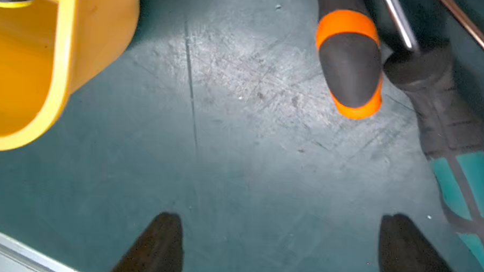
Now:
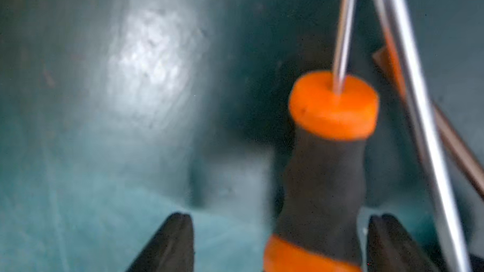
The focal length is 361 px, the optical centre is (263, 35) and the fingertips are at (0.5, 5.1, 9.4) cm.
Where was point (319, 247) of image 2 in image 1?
[332, 4]
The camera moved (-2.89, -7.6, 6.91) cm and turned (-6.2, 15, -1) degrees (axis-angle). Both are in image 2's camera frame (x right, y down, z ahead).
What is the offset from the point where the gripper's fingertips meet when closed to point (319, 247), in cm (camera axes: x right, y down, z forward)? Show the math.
Same point in image 1: (332, 4)
Lens distortion: small
With the camera's turn undone = (332, 4) rotated by (6.2, -15, 1) degrees = (238, -35)
Disparity in y = -35 − 247 = -282 px
Pixels from centre = -35 − 35 = -70 px
Depth = (focal length × move down − pixels from centre × move ahead) ÷ disparity = (361 × (-7.6) − (-70) × 6.91) ÷ (-282) = (-2743.6 − (-483.7)) ÷ (-282) = -2259.9 ÷ (-282) = 8.0 cm
Right of the camera ≈ 1.3 cm
Down from the camera ≈ 4.4 cm
From the fingertips = (right, down, depth) − fingertips = (1.3, 4.4, 8.0) − (0.5, 5.1, 9.4) = (0.8, -0.7, -1.4) cm
Between the fingers? maybe
